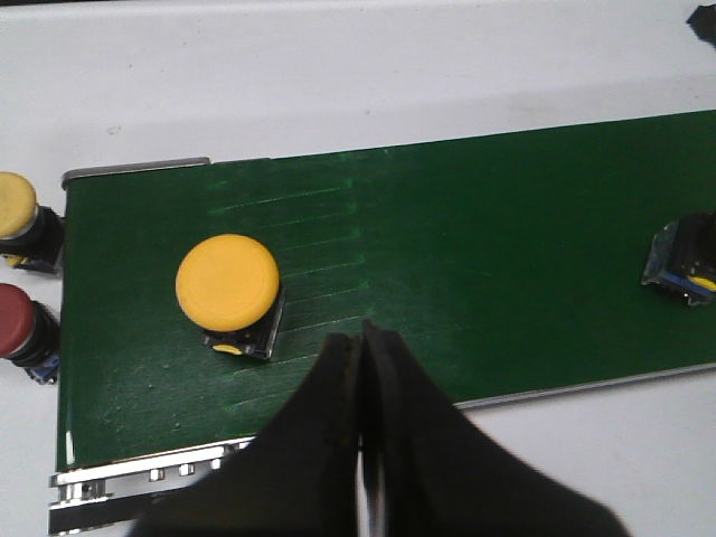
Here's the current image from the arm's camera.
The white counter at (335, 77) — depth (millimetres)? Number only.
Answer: 417
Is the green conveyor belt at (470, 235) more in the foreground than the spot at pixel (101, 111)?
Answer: yes
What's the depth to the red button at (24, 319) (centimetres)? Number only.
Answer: 26.7
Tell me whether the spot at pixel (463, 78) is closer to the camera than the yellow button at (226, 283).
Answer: no
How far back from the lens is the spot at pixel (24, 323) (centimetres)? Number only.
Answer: 26.7
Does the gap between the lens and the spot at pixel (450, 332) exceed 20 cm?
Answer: yes
